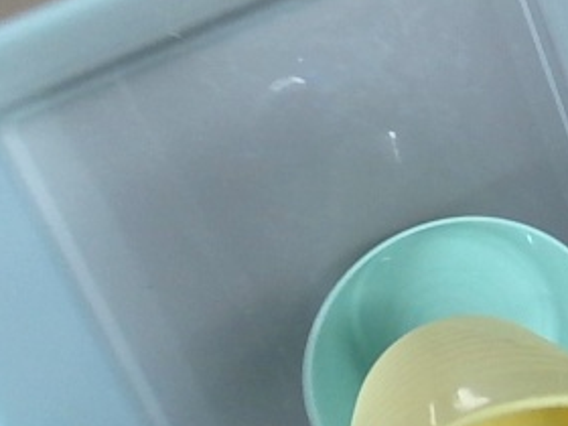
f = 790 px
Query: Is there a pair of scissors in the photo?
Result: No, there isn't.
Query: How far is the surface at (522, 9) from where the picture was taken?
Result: ~311 mm
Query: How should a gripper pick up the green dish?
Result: Move the yellow item off first, then grip the rim gently.
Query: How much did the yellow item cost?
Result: Can't tell from the photo.
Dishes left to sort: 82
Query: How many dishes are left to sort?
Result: There are 82 dishes left to sort.
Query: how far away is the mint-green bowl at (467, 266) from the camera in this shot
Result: ~317 mm
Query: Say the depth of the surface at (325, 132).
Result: ~325 mm
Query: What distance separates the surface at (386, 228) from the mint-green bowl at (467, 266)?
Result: ~38 mm
